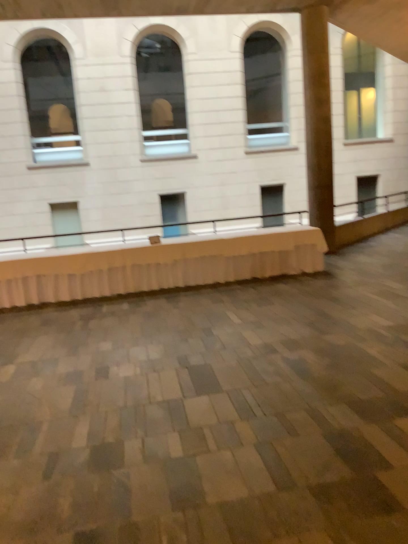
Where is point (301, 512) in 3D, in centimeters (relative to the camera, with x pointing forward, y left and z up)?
(214, -47, -117)

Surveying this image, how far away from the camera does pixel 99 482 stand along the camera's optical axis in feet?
8.22

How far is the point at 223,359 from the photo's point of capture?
4.19 m

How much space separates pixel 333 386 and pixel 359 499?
4.20ft

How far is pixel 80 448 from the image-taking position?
2877mm

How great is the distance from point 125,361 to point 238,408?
58.6 inches

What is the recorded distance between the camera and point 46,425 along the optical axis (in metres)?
3.23

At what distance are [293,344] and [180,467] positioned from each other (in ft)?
7.03

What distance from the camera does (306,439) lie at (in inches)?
108

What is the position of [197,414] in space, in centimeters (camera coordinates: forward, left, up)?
(319, 4, -105)

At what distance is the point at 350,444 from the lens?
2.67 meters

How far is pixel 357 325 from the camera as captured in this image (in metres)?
4.79

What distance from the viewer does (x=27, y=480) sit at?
2.58 m

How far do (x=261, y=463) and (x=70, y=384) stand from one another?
200 centimetres

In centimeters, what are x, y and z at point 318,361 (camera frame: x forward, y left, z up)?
(394, -101, -83)

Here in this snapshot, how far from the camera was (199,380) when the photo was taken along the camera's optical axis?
12.3 ft
